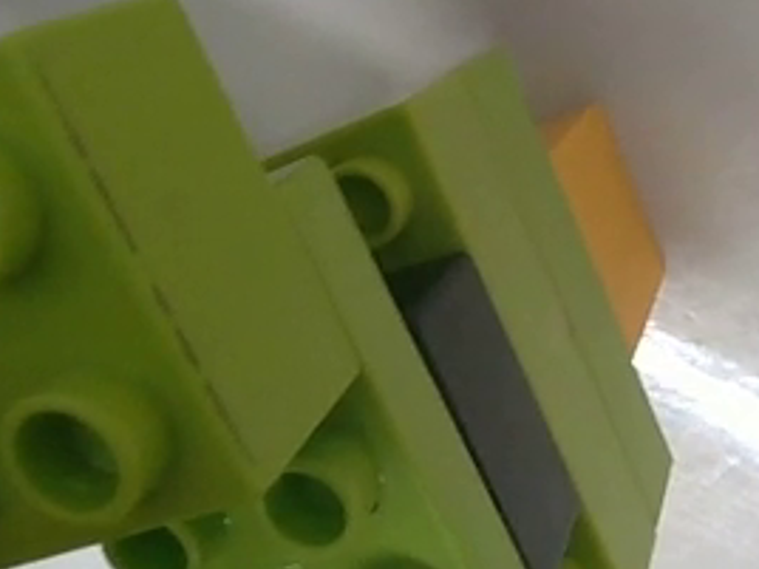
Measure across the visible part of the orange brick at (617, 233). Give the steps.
Actual span ≈ 3.4 cm
Endpoints: (570, 115), (650, 315)
Span in the image = √((650 − 570)² + (315 − 115)²) = 215 px
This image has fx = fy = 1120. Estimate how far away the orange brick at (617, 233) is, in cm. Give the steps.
Distance = focal length × actual span / span in the image = 1120 × 3.4 / 215 = 17.7 cm
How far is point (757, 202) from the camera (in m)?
0.182
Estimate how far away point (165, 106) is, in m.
0.071
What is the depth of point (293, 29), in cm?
19.3
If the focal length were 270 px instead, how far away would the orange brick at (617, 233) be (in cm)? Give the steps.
Distance = focal length × actual span / span in the image = 270 × 3.4 / 215 = 4.3 cm
